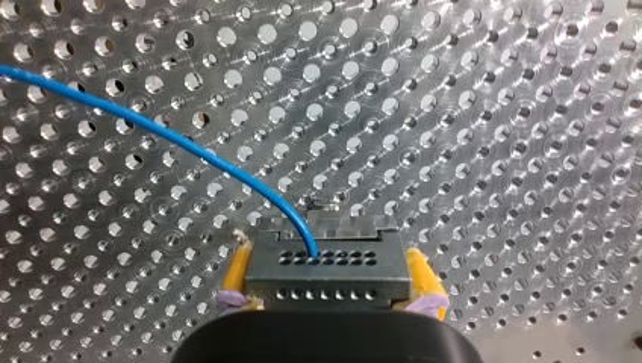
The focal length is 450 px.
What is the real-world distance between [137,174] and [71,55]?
0.219ft

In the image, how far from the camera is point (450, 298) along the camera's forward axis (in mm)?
289

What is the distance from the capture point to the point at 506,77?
234 mm

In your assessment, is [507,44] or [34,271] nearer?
[507,44]

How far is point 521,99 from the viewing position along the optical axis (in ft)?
0.784

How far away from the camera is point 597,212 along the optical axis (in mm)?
267

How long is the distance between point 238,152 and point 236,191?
0.076 ft

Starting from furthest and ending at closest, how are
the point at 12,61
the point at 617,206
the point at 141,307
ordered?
the point at 141,307, the point at 617,206, the point at 12,61

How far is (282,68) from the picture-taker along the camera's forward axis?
0.230 meters

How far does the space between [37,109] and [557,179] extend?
282mm

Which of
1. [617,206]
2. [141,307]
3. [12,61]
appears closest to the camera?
[12,61]

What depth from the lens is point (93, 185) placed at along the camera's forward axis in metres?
0.253

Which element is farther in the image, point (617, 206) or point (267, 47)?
point (617, 206)

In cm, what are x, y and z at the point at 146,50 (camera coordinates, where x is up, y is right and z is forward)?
(7.1, -8.7, 22.6)

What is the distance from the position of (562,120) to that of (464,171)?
5.7 centimetres

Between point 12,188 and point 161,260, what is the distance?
0.291 feet

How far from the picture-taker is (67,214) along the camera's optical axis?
0.852 feet

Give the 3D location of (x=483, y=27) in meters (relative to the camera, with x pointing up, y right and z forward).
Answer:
(0.082, 0.079, 0.224)

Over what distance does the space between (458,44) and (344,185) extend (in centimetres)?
9.3

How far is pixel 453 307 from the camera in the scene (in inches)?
11.49

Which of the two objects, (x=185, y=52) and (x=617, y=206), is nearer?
(x=185, y=52)

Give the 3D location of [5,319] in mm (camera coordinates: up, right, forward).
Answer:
(-79, -200, 288)

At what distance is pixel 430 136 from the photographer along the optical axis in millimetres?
247
